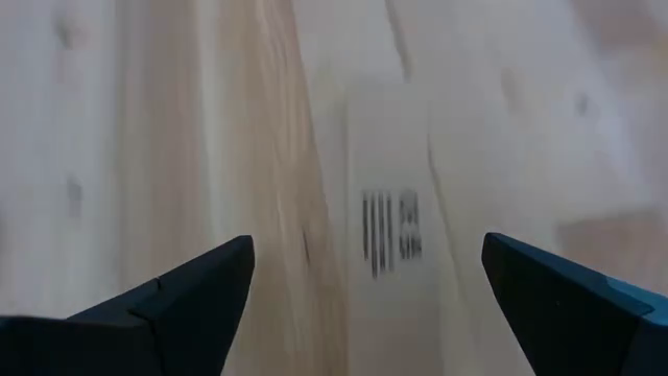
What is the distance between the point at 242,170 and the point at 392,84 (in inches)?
3.03

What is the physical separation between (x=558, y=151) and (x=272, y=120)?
0.410 feet

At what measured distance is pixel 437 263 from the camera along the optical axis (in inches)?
5.12

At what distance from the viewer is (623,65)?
162 millimetres

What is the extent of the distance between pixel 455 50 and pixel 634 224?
0.350ft

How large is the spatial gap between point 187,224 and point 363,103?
0.290ft

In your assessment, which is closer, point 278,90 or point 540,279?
point 540,279

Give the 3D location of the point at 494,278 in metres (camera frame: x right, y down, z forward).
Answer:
(0.047, 0.026, 0.100)

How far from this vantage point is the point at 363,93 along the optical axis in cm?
15.1

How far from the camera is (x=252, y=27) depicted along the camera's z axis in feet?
0.522

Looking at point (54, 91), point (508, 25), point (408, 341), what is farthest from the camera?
point (508, 25)

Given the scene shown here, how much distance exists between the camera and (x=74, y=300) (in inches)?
4.74

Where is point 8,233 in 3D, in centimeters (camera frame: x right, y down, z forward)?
(-12.4, 1.6, 12.6)

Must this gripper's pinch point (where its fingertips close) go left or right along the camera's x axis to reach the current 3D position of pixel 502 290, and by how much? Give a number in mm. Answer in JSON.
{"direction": "right", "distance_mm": 37}

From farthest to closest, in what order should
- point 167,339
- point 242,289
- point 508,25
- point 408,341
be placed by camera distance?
1. point 508,25
2. point 408,341
3. point 242,289
4. point 167,339

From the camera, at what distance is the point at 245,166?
138 millimetres

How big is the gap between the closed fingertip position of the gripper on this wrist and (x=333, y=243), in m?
0.024

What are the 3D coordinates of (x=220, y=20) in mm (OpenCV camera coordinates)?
(-55, -81, 160)

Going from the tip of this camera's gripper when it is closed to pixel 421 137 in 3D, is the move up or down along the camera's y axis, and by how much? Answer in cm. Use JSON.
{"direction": "up", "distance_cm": 4.2}

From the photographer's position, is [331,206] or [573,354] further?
[331,206]

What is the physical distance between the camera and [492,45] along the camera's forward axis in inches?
6.38

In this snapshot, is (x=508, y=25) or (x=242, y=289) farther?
(x=508, y=25)

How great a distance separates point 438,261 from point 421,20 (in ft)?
0.381

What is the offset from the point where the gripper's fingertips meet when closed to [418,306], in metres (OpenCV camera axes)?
(0.020, 0.023, 0.016)

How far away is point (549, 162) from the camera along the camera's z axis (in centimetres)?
14.5

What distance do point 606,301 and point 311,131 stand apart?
11.2cm

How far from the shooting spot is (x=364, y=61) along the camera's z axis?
15.6 centimetres
